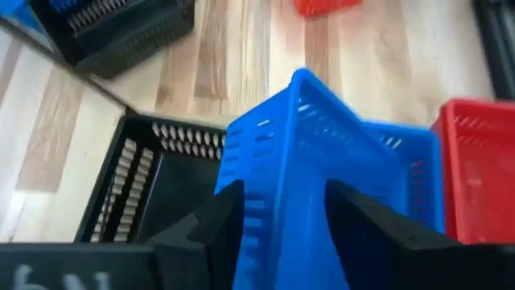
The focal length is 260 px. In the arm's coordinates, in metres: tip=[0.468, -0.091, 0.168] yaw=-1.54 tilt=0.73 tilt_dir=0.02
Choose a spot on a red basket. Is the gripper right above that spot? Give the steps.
Red basket: pixel (475, 125)
Going straight down, the gripper lands at: (284, 190)
Error right in the image ≈ 0.161 m
Error up in the image ≈ 0.068 m
Image right, in the arm's axes = (cos(yaw), sin(yaw)) = (cos(-1.54), sin(-1.54)) = (0.031, -1.000)
Image up, in the arm's axes = (-sin(yaw), cos(yaw)) = (1.000, 0.031)
Move = error right * image right + error up * image up = 0.161 * (0.031, -1.000) + 0.068 * (1.000, 0.031) = (0.073, -0.159) m
Target = tip + move = (0.468, -0.091) + (0.073, -0.159) = (0.541, -0.250) m
Distance to move = sqrt(0.073^2 + (-0.159)^2) = 0.175 m
Lined up (within 0.02 m)? 0.175 >= 0.02, so no
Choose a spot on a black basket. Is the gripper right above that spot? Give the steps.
Black basket: pixel (156, 180)
Going straight down, the gripper lands at: (284, 190)
Error right in the image ≈ -0.102 m
Error up in the image ≈ 0.032 m
Image right, in the arm's axes = (cos(yaw), sin(yaw)) = (cos(-1.54), sin(-1.54)) = (0.031, -1.000)
Image up, in the arm's axes = (-sin(yaw), cos(yaw)) = (1.000, 0.031)
Move = error right * image right + error up * image up = -0.102 * (0.031, -1.000) + 0.032 * (1.000, 0.031) = (0.029, 0.103) m
Target = tip + move = (0.468, -0.091) + (0.029, 0.103) = (0.497, 0.012) m
Distance to move = sqrt(0.029^2 + 0.103^2) = 0.107 m
Lined up (within 0.02 m)? 0.107 >= 0.02, so no
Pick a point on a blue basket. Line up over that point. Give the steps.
Blue basket: pixel (301, 142)
Going straight down, the gripper lands at: (284, 190)
Error right in the image ≈ 0.014 m
Error up in the image ≈ 0.034 m
Image right, in the arm's axes = (cos(yaw), sin(yaw)) = (cos(-1.54), sin(-1.54)) = (0.031, -1.000)
Image up, in the arm's axes = (-sin(yaw), cos(yaw)) = (1.000, 0.031)
Move = error right * image right + error up * image up = 0.014 * (0.031, -1.000) + 0.034 * (1.000, 0.031) = (0.034, -0.013) m
Target = tip + move = (0.468, -0.091) + (0.034, -0.013) = (0.502, -0.104) m
Distance to move = sqrt(0.034^2 + (-0.013)^2) = 0.036 m
Already lined up (within 0.02 m)? 0.036 >= 0.02, so no
